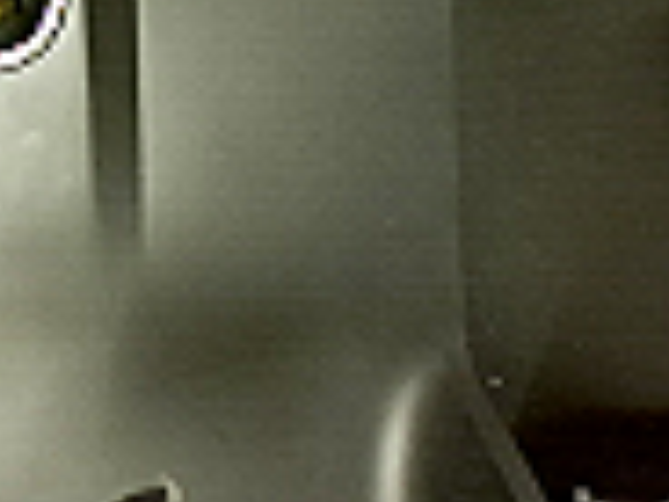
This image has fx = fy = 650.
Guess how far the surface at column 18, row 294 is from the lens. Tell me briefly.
From the lens, the surface at column 18, row 294 is about 7.9 in away.

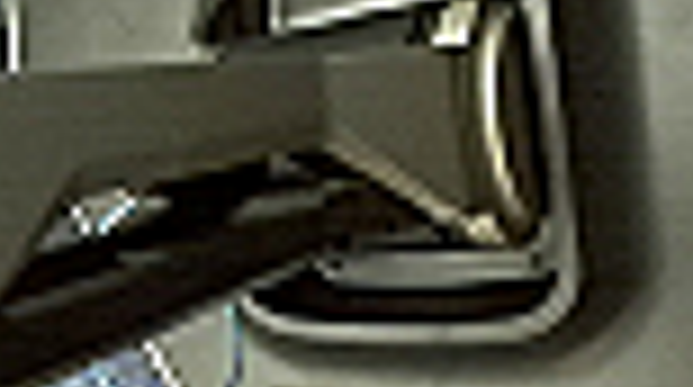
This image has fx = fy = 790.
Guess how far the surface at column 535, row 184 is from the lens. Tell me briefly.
From the lens, the surface at column 535, row 184 is about 14.6 in away.

